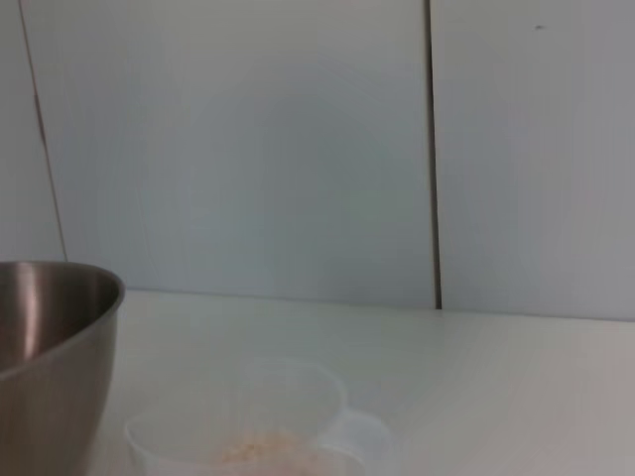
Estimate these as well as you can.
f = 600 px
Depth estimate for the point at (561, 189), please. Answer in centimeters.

45.2 cm

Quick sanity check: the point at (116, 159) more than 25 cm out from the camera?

Yes

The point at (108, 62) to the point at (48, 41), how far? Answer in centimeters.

7.4 cm

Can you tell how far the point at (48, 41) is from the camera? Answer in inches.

23.2 in

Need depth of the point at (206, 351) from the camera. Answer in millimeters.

476 mm

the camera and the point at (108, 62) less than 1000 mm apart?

Yes

